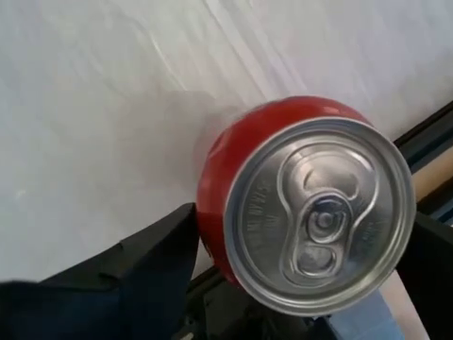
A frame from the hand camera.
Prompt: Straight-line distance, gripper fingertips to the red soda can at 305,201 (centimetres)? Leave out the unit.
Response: 3.4

